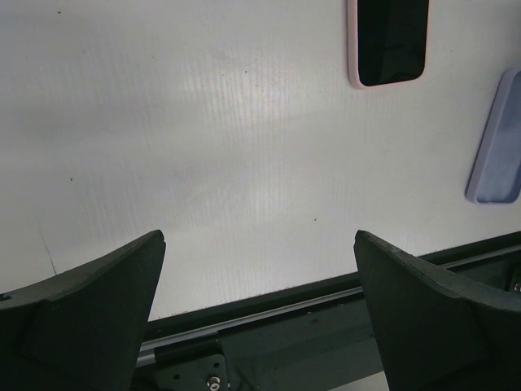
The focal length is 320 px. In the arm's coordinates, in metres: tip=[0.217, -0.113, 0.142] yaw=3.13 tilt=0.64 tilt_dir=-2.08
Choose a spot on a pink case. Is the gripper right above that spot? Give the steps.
Pink case: at (353, 76)
Going straight down, the gripper lands at: (208, 173)
Offset right in the image ≈ 0.125 m
Offset up in the image ≈ 0.076 m
Image right, in the arm's axes = (cos(yaw), sin(yaw)) = (cos(3.13), sin(3.13)) = (-1.000, 0.012)
Image up, in the arm's axes = (-sin(yaw), cos(yaw)) = (-0.012, -1.000)
Move = offset right × image right + offset up × image up = 0.125 × (-1.000, 0.012) + 0.076 × (-0.012, -1.000) = (-0.126, -0.074) m
Target = tip + move = (0.217, -0.113) + (-0.126, -0.074) = (0.091, -0.187) m
Distance to move = √((-0.126)² + (-0.074)²) = 0.146 m
Lined up (within 0.02 m)? 0.146 ≥ 0.02, so no
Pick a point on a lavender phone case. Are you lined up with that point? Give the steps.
Lavender phone case: at (494, 183)
Going straight down, the gripper lands at: (208, 173)
Offset right in the image ≈ 0.341 m
Offset up in the image ≈ -0.039 m
Image right, in the arm's axes = (cos(yaw), sin(yaw)) = (cos(3.13), sin(3.13)) = (-1.000, 0.012)
Image up, in the arm's axes = (-sin(yaw), cos(yaw)) = (-0.012, -1.000)
Move = offset right × image right + offset up × image up = 0.341 × (-1.000, 0.012) + (-0.039) × (-0.012, -1.000) = (-0.341, 0.043) m
Target = tip + move = (0.217, -0.113) + (-0.341, 0.043) = (-0.124, -0.070) m
Distance to move = √((-0.341)² + 0.043²) = 0.344 m
Lined up (within 0.02 m)? 0.344 ≥ 0.02, so no
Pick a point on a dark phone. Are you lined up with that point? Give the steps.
Dark phone: at (391, 24)
Going straight down, the gripper lands at: (208, 173)
Offset right in the image ≈ 0.156 m
Offset up in the image ≈ 0.117 m
Image right, in the arm's axes = (cos(yaw), sin(yaw)) = (cos(3.13), sin(3.13)) = (-1.000, 0.012)
Image up, in the arm's axes = (-sin(yaw), cos(yaw)) = (-0.012, -1.000)
Move = offset right × image right + offset up × image up = 0.156 × (-1.000, 0.012) + 0.117 × (-0.012, -1.000) = (-0.157, -0.115) m
Target = tip + move = (0.217, -0.113) + (-0.157, -0.115) = (0.060, -0.228) m
Distance to move = √((-0.157)² + (-0.115)²) = 0.195 m
Lined up (within 0.02 m)? 0.195 ≥ 0.02, so no
